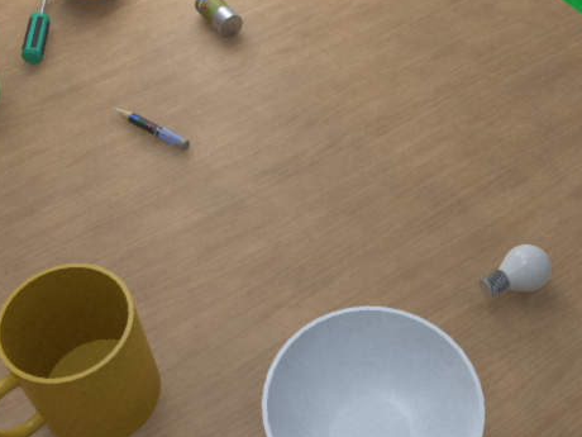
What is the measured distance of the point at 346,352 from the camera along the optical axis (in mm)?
573

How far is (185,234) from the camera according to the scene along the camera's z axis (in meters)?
0.671

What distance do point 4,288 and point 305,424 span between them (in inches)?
10.47

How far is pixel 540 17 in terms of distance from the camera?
81.8 cm

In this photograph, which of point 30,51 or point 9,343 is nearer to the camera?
point 9,343

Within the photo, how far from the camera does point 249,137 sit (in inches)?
28.91

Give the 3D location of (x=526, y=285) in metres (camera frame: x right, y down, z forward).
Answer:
(0.175, 0.050, 0.603)

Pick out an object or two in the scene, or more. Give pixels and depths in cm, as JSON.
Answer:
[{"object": "bulb", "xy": [518, 271], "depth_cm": 60.0}, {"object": "pencil", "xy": [156, 129], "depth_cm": 73.1}, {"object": "screwdriver", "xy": [36, 34], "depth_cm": 80.2}]

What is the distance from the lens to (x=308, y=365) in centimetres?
56.2

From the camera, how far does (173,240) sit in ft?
2.192

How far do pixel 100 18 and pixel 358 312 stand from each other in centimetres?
46.3

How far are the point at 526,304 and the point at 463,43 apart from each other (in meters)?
0.298

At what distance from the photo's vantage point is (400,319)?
1.820ft

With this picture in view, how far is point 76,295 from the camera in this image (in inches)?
22.10

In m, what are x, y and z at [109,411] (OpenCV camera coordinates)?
(-0.116, 0.123, 0.529)

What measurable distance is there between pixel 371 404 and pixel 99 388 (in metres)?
0.186
